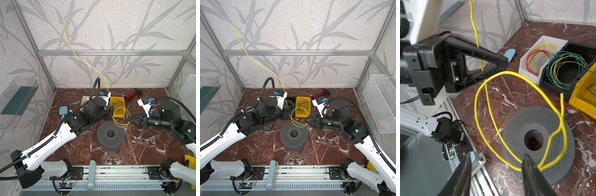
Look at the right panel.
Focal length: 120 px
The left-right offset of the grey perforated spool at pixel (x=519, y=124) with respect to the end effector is 8.2 centimeters right.
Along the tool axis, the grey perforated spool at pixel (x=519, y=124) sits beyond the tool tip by 23.8 centimeters.
